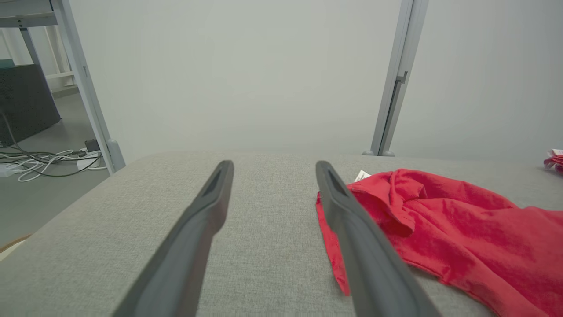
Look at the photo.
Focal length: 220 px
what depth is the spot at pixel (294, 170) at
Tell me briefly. That's 396 millimetres.
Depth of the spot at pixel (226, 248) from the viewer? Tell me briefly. The spot at pixel (226, 248) sits about 236 millimetres away.
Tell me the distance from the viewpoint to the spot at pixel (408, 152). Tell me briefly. I'd say 765 millimetres.
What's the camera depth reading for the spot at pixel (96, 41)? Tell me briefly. About 710 millimetres from the camera.
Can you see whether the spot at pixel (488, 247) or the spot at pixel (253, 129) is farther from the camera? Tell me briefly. The spot at pixel (253, 129), by depth.
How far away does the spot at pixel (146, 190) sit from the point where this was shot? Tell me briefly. About 343 millimetres from the camera.
